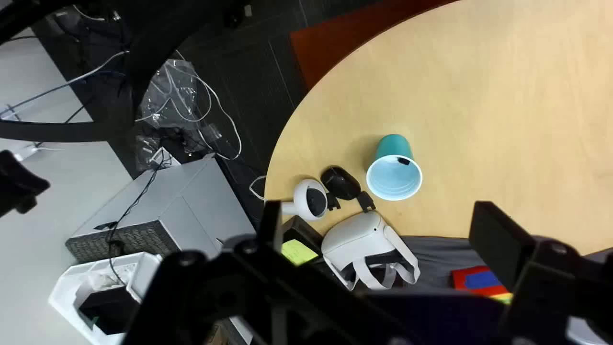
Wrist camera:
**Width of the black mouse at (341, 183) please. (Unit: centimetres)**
5.7

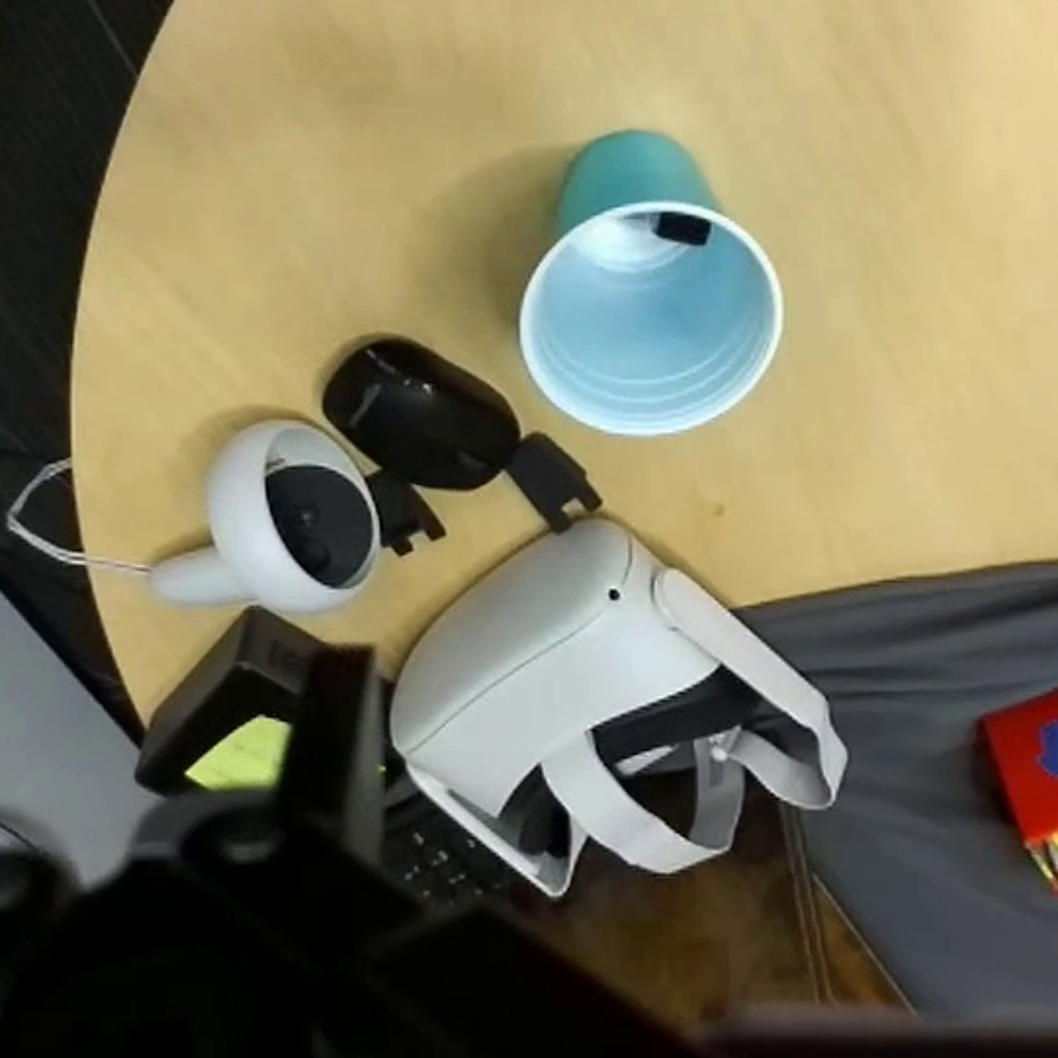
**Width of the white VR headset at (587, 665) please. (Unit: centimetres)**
17.9

